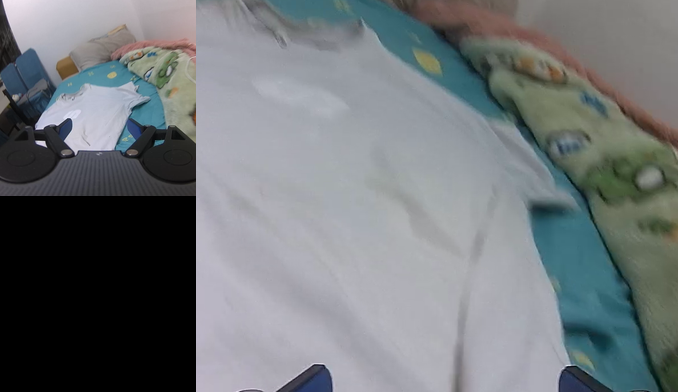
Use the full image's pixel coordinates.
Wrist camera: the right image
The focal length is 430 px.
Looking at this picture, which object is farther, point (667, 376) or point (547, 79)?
point (547, 79)

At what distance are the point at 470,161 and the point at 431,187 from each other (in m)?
0.102

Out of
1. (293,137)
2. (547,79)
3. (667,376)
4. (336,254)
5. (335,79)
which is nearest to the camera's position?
(336,254)

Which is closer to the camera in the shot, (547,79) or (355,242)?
(355,242)

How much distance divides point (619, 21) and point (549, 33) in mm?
285

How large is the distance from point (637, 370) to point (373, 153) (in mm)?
332

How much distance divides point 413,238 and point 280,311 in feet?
0.343

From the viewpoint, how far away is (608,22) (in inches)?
43.99

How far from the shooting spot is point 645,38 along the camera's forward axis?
99.9 cm

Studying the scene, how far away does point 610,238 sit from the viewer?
54.0 centimetres

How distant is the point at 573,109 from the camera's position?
2.379ft

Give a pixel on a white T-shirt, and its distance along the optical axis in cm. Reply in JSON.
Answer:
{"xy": [243, 214], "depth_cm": 22.4}

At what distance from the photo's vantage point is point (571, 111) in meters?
0.722

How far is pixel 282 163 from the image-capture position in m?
0.284

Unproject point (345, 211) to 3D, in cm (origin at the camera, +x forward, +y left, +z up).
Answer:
(27.1, 5.9, -0.9)

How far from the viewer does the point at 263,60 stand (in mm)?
399

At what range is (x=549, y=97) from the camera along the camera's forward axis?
73.1 cm

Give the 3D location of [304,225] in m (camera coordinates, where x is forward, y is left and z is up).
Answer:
(0.245, 0.079, -0.016)
